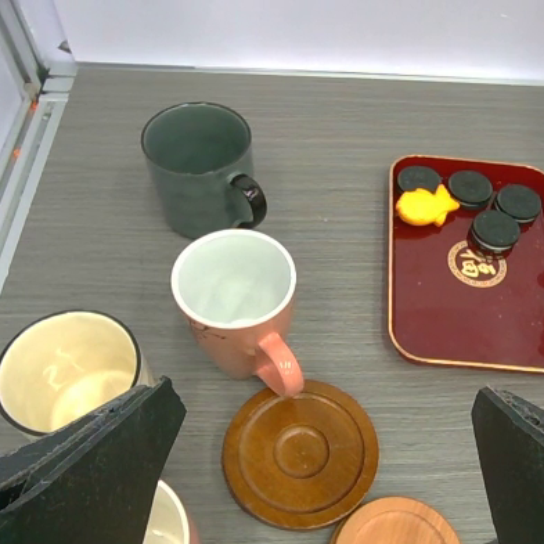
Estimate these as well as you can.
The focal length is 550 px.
Input: Robot, how far forward along the tool axis is the dark red tray located at (511, 317) from your fingertips (cm)? No need to be exact. Reply in plain English.
Output: About 23 cm along the axis.
Input: Robot, how far forward along the tool axis is the dark green mug located at (198, 141) from your fingertips (cm)? No need to be exact. Reply in plain English.
Output: About 37 cm along the axis.
Input: Robot, how far forward along the tool axis is the cream mug located at (72, 360) from your fingertips (cm)? No need to be exact. Reply in plain English.
Output: About 15 cm along the axis.
Input: Robot, how far forward along the tool axis is the pink mug located at (234, 273) from your fingertips (cm)? No need to be exact. Reply in plain English.
Output: About 21 cm along the axis.
Input: Should the hand be moved left or right to match up with the cream mug located at (72, 360)? Reply in plain English.
Output: That's left.
